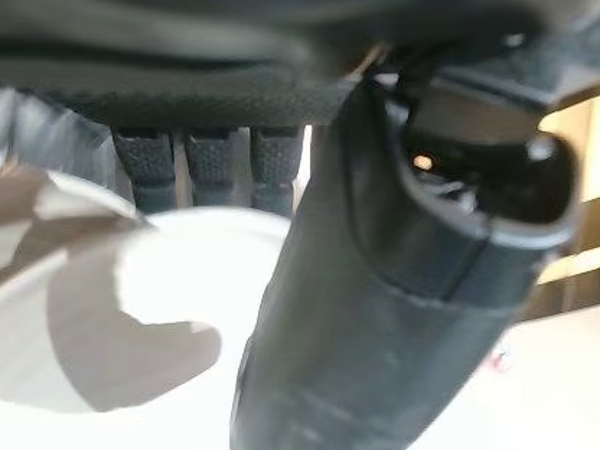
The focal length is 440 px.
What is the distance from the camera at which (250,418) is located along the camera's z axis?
0.080 metres

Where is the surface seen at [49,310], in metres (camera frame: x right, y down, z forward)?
(-0.065, 0.022, 0.108)

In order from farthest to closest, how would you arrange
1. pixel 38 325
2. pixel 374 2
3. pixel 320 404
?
1. pixel 38 325
2. pixel 320 404
3. pixel 374 2

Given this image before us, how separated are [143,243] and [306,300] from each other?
6.9cm

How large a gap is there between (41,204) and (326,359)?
0.275ft

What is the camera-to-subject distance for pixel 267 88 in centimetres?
6.4

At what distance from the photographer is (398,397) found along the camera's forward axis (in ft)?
0.213

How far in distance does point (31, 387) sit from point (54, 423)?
13 millimetres

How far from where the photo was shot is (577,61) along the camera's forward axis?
5.8cm

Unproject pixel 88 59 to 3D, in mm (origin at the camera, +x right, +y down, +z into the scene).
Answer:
(-27, -21, 56)

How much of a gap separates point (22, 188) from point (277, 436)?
0.085m

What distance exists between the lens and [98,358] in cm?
12.0

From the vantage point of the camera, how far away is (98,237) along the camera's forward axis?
0.108 m

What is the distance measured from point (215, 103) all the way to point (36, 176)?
62mm

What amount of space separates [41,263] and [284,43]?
0.272 ft

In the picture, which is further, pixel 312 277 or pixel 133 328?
pixel 133 328

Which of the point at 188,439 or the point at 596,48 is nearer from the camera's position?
the point at 596,48

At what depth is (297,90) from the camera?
0.215 feet

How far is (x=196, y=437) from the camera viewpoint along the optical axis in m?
0.143

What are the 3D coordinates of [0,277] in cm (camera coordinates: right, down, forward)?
(-7.1, 1.2, 9.8)

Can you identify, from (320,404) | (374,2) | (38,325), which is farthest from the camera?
(38,325)

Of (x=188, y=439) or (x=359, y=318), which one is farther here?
(x=188, y=439)

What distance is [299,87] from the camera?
0.064 m
